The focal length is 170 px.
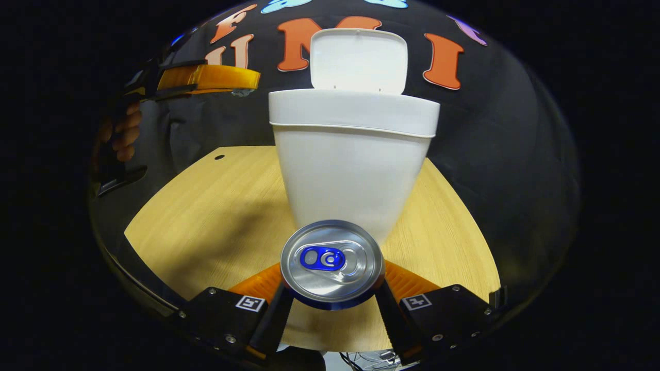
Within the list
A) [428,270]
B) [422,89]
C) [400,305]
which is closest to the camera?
[400,305]

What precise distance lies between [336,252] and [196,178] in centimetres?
69.0

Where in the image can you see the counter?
(216, 206)

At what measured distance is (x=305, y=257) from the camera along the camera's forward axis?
0.100m

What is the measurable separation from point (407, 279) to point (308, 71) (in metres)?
0.596

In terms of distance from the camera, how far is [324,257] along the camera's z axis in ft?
0.324

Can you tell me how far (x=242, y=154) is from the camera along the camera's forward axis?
2.081 feet

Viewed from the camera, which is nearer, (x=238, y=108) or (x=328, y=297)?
(x=328, y=297)

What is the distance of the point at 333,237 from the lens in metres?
0.110

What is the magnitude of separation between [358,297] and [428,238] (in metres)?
0.295

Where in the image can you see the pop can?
(332, 263)

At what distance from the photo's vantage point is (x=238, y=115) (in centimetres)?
56.0

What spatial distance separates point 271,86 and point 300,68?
0.133 meters

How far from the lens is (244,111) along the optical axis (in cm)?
54.0

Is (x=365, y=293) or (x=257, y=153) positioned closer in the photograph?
(x=365, y=293)

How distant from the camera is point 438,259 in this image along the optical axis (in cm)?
25.4

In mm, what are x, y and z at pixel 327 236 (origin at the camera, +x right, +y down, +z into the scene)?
(-2, 37, 111)

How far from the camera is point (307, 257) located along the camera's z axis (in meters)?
0.100

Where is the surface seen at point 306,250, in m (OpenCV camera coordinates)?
(-0.017, 0.046, 0.103)
